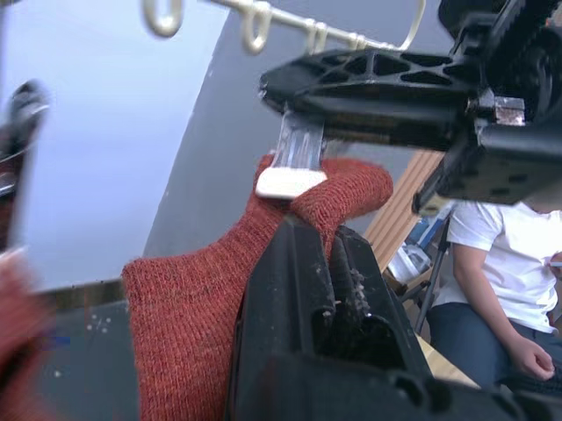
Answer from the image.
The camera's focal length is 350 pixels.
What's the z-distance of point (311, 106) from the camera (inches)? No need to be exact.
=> 5
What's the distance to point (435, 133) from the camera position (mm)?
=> 114
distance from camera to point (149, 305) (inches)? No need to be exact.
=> 3
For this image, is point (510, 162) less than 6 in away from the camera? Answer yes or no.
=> yes
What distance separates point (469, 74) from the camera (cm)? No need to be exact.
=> 11
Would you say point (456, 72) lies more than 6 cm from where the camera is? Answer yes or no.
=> yes
